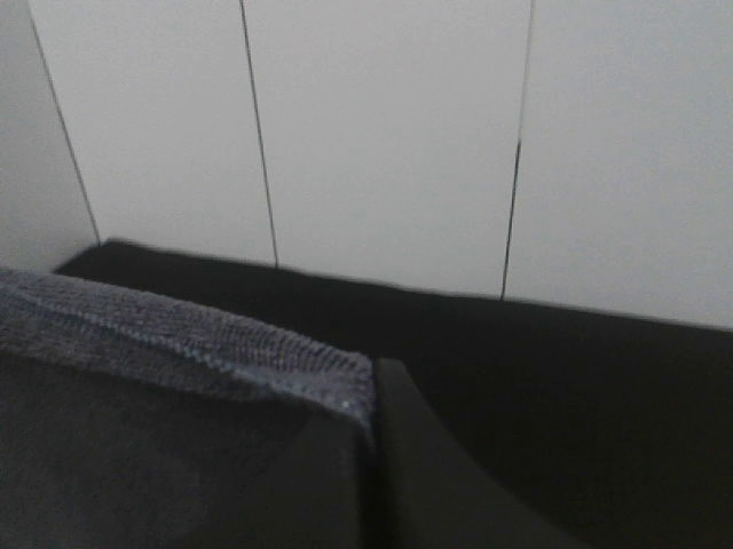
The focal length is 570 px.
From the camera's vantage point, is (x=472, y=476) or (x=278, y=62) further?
(x=278, y=62)

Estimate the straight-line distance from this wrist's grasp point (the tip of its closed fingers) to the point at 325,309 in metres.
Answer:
0.511

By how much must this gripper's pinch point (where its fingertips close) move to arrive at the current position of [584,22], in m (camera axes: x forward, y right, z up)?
(0.348, 0.176, 0.220)

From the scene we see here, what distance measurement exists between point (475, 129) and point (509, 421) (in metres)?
0.269

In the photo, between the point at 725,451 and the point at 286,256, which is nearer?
the point at 725,451

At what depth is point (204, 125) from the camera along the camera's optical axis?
0.610 meters

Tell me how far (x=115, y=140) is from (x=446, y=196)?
376 millimetres

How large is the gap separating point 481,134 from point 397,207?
0.116 m

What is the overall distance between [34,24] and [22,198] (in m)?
0.185

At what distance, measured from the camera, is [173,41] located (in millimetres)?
571

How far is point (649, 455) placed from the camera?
1.617ft

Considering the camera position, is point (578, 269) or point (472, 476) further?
point (578, 269)

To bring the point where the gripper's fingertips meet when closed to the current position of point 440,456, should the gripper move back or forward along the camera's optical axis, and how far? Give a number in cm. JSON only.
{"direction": "back", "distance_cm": 4.0}

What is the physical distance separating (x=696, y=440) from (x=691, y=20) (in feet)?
1.151

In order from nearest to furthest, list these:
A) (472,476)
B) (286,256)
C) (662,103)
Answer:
(472,476) < (662,103) < (286,256)

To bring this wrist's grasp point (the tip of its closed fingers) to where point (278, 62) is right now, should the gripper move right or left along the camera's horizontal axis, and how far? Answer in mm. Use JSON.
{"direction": "left", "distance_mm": 85}

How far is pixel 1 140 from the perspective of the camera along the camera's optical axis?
60.2cm

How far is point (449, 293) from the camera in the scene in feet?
2.096

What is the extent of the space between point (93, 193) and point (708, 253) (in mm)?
671

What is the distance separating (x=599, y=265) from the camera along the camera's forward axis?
0.573 metres

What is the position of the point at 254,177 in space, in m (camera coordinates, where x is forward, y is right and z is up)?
(0.627, -0.123, 0.084)

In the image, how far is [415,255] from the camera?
2.043 ft

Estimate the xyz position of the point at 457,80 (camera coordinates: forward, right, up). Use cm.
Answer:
(51.7, 8.2, 15.7)

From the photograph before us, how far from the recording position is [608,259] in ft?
1.861

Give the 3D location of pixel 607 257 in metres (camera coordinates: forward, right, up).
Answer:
(0.567, 0.237, -0.003)

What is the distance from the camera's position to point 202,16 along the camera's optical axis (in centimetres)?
55.2

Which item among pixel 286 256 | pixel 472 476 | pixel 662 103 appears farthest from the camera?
pixel 286 256
